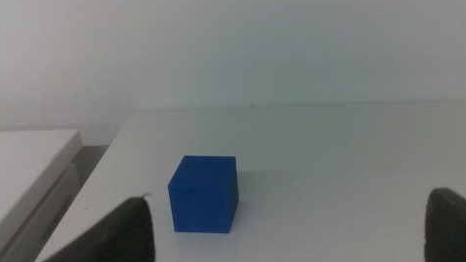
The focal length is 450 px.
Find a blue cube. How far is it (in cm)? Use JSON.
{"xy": [203, 192], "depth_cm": 38.4}
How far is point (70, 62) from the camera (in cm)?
61.7
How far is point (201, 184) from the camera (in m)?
0.384
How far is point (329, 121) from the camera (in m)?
0.597
